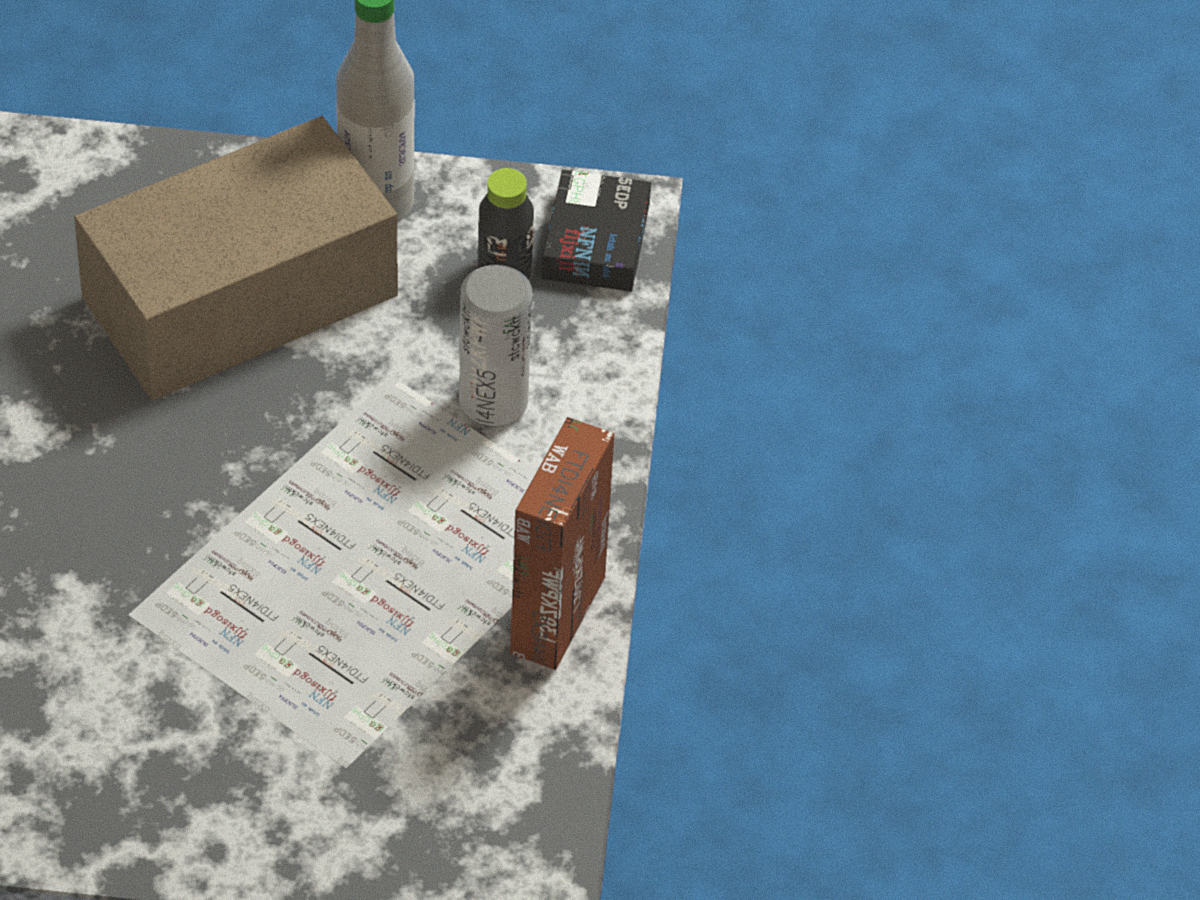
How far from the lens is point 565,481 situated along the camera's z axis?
9.261ft

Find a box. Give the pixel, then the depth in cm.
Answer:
(237, 256), 304.2 cm

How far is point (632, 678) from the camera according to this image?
3.991 meters

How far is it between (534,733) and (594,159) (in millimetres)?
1614

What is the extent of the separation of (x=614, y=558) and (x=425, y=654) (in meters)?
0.166

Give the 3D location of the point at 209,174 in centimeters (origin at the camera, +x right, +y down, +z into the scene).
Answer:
(-30.0, -21.1, 309.3)

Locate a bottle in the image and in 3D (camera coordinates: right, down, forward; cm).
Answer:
(506, 223), at (-7.2, -17.4, 310.0)

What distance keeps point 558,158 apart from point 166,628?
157.1cm

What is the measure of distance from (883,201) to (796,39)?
0.848ft

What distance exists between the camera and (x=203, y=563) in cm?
298.1

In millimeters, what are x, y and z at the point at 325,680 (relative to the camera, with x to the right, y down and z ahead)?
(-199, 167, 2919)

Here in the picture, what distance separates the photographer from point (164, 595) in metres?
2.961

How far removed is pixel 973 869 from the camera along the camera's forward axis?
3.867 m

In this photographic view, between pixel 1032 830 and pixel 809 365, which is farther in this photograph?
pixel 809 365

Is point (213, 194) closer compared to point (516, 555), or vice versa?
point (516, 555)

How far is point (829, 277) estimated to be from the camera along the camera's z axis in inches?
170.47

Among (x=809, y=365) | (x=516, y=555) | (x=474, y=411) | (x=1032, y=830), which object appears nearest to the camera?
(x=516, y=555)

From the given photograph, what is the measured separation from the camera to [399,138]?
3124 millimetres

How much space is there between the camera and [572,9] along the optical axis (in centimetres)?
456.7
